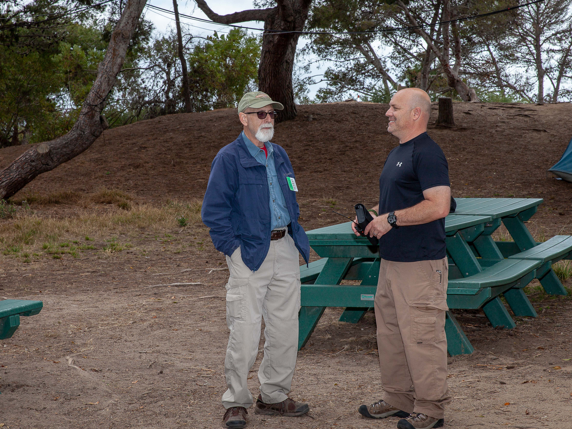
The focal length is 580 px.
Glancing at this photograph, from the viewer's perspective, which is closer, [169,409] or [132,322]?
[169,409]

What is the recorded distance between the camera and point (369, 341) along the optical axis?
16.2ft

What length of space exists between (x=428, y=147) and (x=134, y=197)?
448 inches

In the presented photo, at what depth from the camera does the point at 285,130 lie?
61.4ft

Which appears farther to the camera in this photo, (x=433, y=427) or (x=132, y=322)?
(x=132, y=322)

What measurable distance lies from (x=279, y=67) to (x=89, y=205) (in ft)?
27.0

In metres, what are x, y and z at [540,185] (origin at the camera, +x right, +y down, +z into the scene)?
(5.69, -0.64, 13.03)

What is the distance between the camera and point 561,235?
7.20 m

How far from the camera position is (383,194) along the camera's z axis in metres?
3.29

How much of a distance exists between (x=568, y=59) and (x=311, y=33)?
69.1 feet

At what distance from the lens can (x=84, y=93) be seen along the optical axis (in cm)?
3389

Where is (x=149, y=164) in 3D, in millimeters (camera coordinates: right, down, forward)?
(-3971, -1443, 16804)

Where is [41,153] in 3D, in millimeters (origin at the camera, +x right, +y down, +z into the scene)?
(-5656, -1419, 13341)

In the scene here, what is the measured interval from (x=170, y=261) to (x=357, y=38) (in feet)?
68.2

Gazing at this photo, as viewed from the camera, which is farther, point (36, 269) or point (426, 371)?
point (36, 269)

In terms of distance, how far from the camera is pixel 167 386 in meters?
3.92

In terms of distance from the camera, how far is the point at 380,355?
3.42 meters

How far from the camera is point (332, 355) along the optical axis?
15.3 feet

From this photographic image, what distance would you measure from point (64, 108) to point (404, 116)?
36.7 meters

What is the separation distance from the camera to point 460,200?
642cm

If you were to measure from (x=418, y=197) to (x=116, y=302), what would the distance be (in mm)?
4128

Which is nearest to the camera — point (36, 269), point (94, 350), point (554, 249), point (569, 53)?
point (94, 350)

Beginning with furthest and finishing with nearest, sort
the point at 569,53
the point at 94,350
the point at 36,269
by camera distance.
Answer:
1. the point at 569,53
2. the point at 36,269
3. the point at 94,350
